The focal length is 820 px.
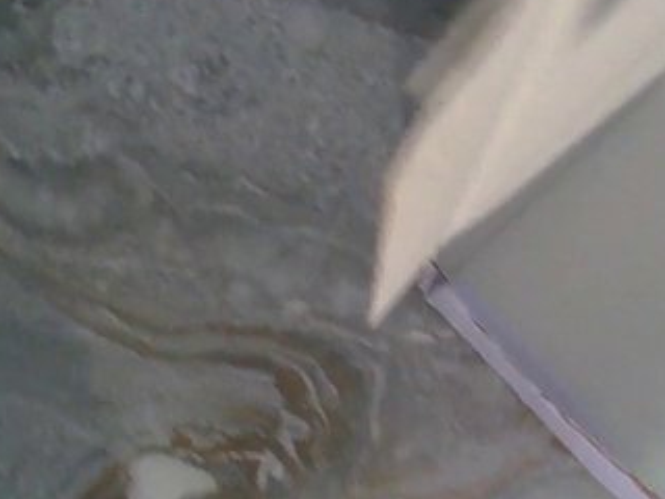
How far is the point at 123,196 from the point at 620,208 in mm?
137

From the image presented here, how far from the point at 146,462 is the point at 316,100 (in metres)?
0.105

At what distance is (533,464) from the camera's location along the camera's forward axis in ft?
0.721

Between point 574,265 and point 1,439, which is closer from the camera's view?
point 1,439

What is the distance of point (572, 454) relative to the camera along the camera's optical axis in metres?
0.221

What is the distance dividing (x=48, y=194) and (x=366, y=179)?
0.268 feet

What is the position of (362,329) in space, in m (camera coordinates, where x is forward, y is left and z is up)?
(0.219, -0.008, -0.022)

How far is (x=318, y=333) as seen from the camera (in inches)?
8.58

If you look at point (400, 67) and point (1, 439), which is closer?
point (1, 439)

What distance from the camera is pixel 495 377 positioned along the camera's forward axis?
0.222m

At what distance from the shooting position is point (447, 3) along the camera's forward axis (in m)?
0.232

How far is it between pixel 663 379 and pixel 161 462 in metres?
0.142

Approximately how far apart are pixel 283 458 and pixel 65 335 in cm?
6.4

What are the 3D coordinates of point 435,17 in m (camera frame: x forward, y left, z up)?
(0.232, -0.029, 0.064)

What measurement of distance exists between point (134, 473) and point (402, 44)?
135 mm

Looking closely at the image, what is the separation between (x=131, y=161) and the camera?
0.218 meters

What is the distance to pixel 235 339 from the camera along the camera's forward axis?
8.49 inches

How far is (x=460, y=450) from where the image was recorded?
21.8 cm

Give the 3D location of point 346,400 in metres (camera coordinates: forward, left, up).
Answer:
(0.217, -0.004, -0.040)

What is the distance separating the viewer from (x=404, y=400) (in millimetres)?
218
